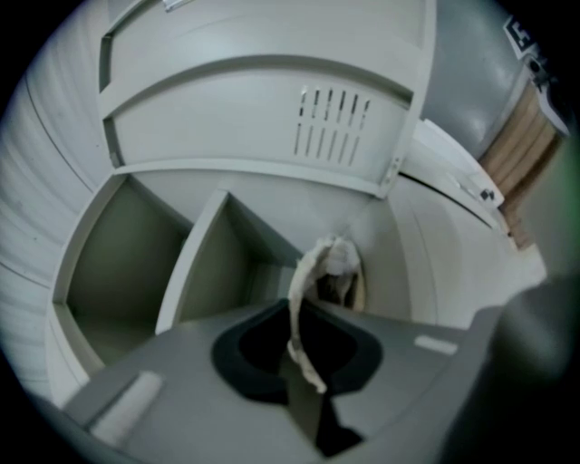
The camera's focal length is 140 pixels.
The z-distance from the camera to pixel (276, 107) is 0.09 m.
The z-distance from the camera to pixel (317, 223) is 0.22 m.
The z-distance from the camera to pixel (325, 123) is 0.10 m.
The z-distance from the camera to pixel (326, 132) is 0.10 m.
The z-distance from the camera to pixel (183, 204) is 0.22 m.
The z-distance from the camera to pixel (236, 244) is 0.28 m.
